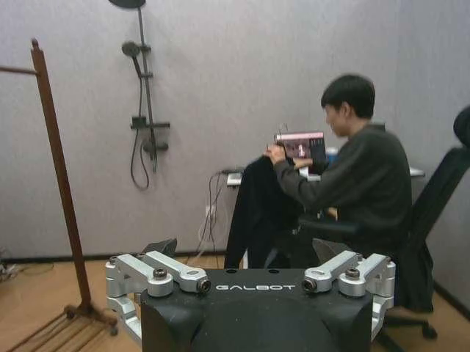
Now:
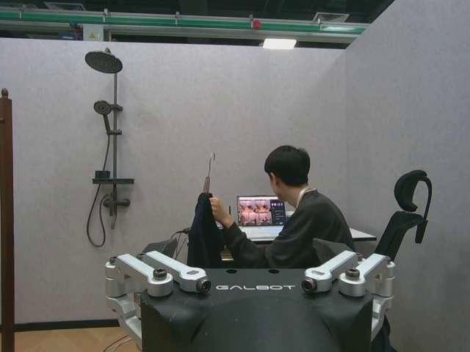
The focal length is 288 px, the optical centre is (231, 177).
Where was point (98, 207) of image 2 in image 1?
[138, 152]
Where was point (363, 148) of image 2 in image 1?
[417, 74]
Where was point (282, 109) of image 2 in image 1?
[323, 35]
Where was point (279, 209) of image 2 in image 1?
[319, 146]
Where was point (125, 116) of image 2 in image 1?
[155, 57]
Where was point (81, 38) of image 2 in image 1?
out of view
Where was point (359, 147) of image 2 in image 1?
[412, 73]
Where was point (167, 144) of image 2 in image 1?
[199, 84]
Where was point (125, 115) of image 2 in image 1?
[155, 55]
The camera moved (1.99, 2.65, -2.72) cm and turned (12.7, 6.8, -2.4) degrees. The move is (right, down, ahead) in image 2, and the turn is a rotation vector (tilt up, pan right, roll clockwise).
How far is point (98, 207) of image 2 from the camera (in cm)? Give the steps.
In image 1: (138, 152)
Lens distortion: small
Corrected for the turn = (138, 152) rotated by (-12.7, -6.8, 2.4) degrees = (98, 212)
Shift in y = 212 − 207 = 5 px, too small to triangulate
Estimated depth ≈ 213.2 cm
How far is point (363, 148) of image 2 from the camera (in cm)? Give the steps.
In image 1: (417, 74)
Lens distortion: small
Corrected for the turn = (417, 74) rotated by (-12.7, -6.8, 2.4) degrees = (367, 152)
Shift in x = 367 − 363 = 4 px, too small to triangulate
Estimated depth ≈ 205.6 cm
